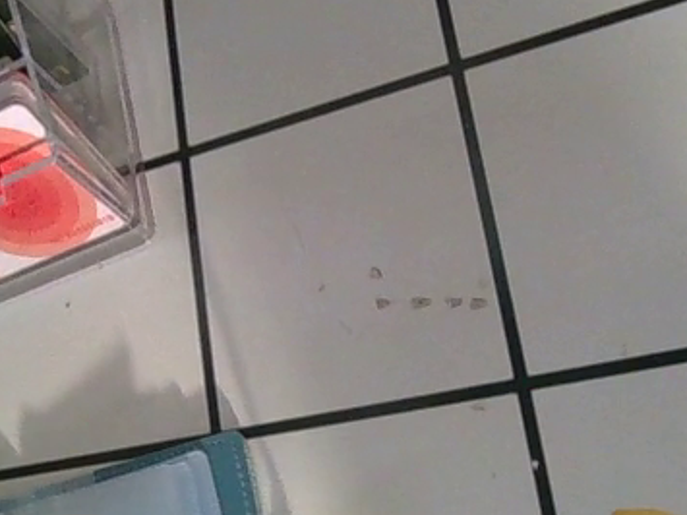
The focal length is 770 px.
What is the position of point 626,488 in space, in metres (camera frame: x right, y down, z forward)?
(0.075, 0.061, 0.201)

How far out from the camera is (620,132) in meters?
0.220

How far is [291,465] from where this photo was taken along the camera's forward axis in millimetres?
236

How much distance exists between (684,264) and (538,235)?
4.0cm

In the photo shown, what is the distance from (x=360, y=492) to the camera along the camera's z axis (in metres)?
0.227

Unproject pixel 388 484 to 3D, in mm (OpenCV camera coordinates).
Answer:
(13, 67, 224)

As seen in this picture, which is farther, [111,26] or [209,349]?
[111,26]

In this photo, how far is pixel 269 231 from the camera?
254 mm

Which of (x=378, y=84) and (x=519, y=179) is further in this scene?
(x=378, y=84)

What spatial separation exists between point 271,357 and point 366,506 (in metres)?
0.055

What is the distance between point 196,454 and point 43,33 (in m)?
0.147

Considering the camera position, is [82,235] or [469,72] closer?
[469,72]

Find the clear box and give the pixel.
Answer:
(91,93)

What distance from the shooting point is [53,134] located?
238 millimetres

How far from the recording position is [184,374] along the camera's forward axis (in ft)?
0.838

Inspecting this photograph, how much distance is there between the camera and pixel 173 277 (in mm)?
264

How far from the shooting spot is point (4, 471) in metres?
0.275

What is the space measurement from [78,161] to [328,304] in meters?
0.093
